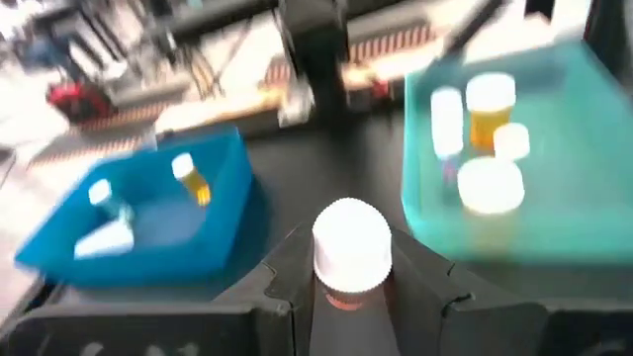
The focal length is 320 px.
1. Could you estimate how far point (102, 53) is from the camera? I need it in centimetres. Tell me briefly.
The distance between the lens and point (102, 53) is 376.5 cm.
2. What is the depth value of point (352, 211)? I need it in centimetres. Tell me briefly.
In this image, the depth of point (352, 211) is roughly 10.0 cm.
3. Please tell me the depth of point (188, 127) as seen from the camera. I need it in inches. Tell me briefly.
From where the picture was taken, point (188, 127) is about 24.2 in away.
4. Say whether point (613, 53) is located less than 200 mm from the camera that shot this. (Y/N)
N.
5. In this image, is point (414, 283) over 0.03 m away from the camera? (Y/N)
Y.
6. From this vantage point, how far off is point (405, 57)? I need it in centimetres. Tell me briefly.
Relative to the camera, point (405, 57) sits at a depth of 54.8 cm.
